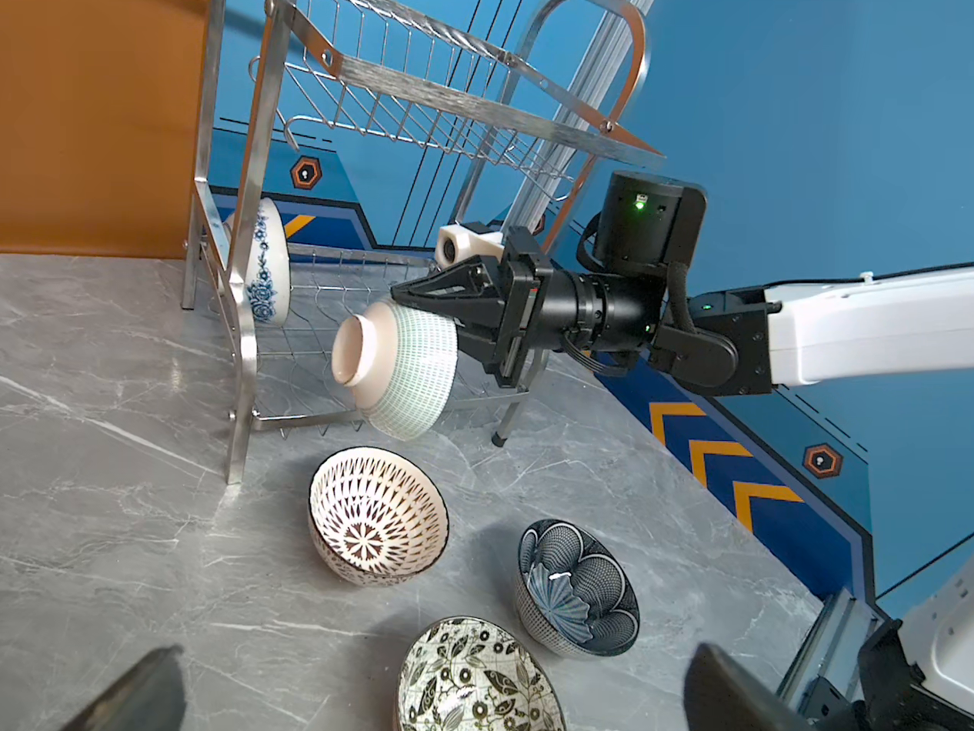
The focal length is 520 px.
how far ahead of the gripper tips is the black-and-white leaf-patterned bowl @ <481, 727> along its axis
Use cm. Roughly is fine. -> 15 cm along the approach axis.
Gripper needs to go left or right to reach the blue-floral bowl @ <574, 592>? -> Right for the blue-floral bowl @ <574, 592>.
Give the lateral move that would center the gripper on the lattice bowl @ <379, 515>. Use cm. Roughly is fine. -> Something like 5 cm to the left.
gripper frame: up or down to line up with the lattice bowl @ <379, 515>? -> To aim directly at the lattice bowl @ <379, 515>, the end effector must shift, in its own frame, down.
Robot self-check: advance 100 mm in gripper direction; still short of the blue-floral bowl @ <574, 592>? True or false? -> True.
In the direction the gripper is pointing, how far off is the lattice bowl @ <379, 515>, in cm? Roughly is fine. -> About 28 cm along the axis.
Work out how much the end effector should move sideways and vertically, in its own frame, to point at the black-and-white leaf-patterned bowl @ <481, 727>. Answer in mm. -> It's 30 mm to the right and 270 mm down.
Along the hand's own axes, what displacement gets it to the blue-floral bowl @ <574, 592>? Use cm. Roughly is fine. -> The hand-frame displacement from the fingertips to the blue-floral bowl @ <574, 592> is 12 cm to the right, 28 cm down and 27 cm forward.
